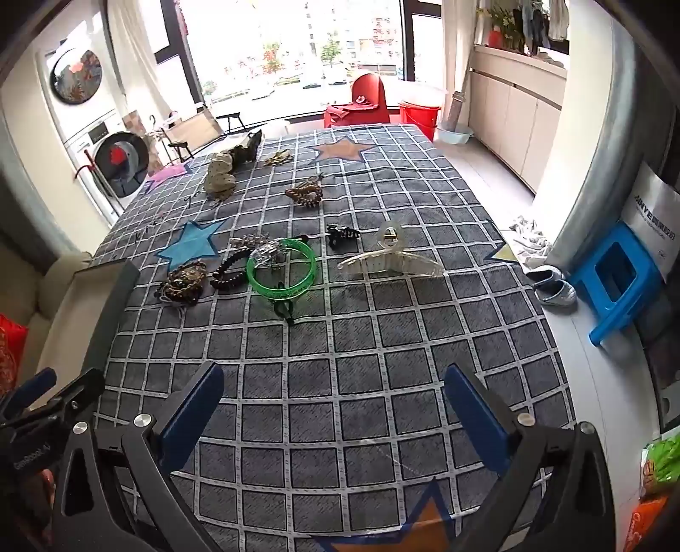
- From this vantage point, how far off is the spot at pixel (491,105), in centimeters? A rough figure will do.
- 123 centimeters
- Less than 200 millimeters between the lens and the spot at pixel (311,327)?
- no
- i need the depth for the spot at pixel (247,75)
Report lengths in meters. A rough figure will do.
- 1.52 meters
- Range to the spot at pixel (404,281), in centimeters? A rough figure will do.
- 27 centimeters
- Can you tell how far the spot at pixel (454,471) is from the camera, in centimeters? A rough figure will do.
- 15 centimeters
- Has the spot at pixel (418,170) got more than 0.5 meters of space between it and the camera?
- no
